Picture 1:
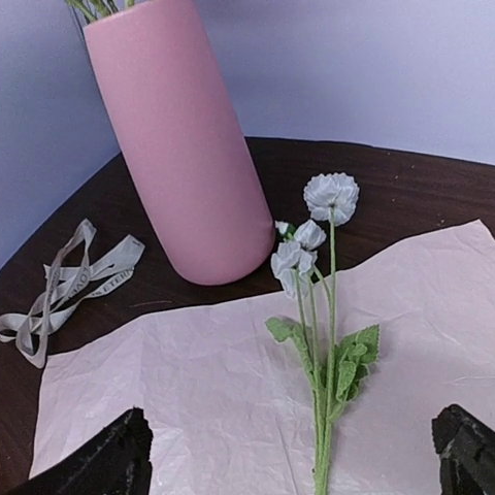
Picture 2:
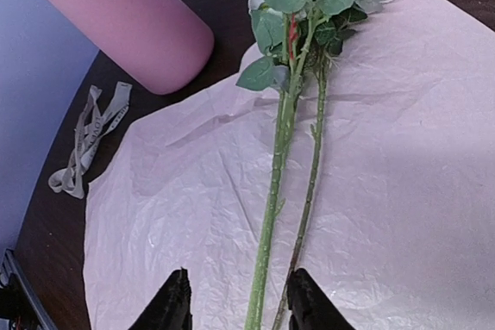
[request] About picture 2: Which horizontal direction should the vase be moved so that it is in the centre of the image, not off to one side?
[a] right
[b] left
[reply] a
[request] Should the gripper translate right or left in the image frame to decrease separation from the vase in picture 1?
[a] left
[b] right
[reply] a
